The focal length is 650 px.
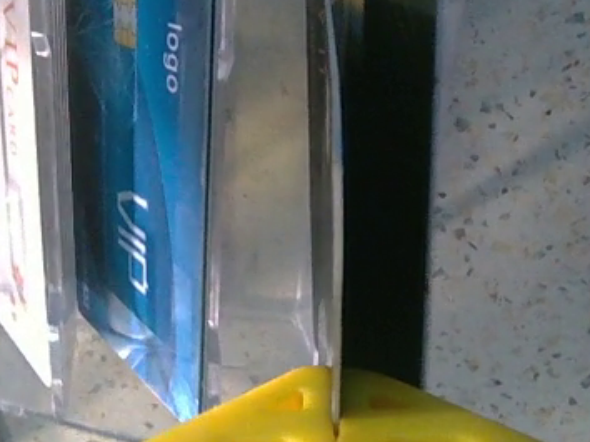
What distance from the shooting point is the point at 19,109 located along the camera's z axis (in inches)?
5.04

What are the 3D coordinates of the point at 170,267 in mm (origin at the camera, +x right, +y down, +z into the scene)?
(-23, 8, 122)

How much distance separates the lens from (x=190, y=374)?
0.417ft

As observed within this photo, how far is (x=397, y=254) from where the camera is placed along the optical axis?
3.67 inches

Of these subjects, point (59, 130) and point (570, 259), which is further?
point (570, 259)

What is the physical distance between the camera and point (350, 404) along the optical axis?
0.260ft

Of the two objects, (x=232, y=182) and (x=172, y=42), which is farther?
(x=232, y=182)

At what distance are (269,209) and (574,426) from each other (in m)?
0.108

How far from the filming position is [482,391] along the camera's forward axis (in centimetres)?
18.7

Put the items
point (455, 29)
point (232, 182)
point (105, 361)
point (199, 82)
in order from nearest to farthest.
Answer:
1. point (199, 82)
2. point (455, 29)
3. point (232, 182)
4. point (105, 361)

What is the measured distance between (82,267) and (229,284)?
4.8 cm

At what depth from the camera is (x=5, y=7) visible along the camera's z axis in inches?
4.80

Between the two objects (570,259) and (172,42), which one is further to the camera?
(570,259)

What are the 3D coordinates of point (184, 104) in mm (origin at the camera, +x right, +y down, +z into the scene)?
(-18, -19, 107)

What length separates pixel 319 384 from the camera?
0.085 meters

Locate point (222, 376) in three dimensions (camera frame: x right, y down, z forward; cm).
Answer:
(-2.0, 4.3, 18.9)

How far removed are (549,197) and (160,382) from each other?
102mm

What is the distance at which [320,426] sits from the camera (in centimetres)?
7.4

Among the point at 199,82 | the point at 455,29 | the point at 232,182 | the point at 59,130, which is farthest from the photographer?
the point at 232,182

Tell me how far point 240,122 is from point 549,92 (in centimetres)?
7.5

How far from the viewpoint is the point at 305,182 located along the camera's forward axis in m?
0.165

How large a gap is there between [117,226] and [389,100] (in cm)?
6.2

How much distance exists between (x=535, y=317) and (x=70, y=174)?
0.123 meters
